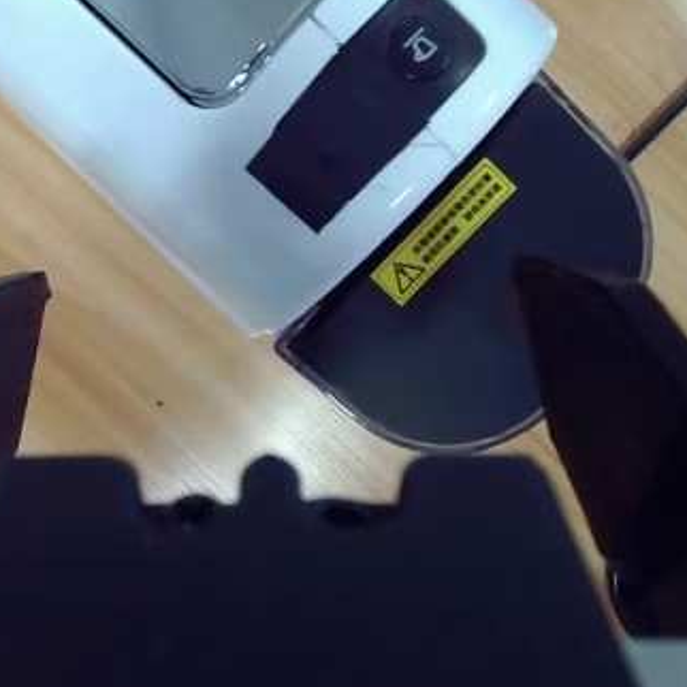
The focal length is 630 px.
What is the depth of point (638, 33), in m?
0.335
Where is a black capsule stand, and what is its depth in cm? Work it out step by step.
Location: (432, 372)
Opposite edges: (363, 424), (624, 163)
Size in pixels = √((624 − 363)² + (424 − 163)²) = 369 px
True size ≈ 10.1 cm
Depth = focal length × true size ÷ size in pixels = 630 × 10.1 ÷ 369 = 17.2 cm
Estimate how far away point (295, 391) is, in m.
0.345
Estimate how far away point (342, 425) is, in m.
0.347
